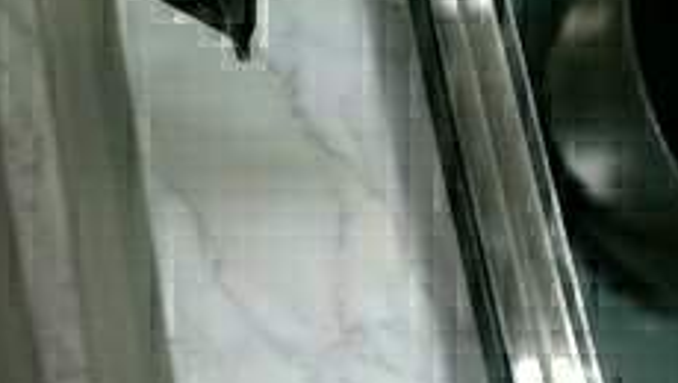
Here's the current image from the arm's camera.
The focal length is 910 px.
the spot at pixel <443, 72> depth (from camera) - 13.3 inches.
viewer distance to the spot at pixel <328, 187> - 13.1 inches.
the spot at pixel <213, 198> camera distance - 11.9 inches.
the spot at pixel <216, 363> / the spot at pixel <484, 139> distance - 5.0 inches.
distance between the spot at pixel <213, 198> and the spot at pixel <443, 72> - 3.9 inches.
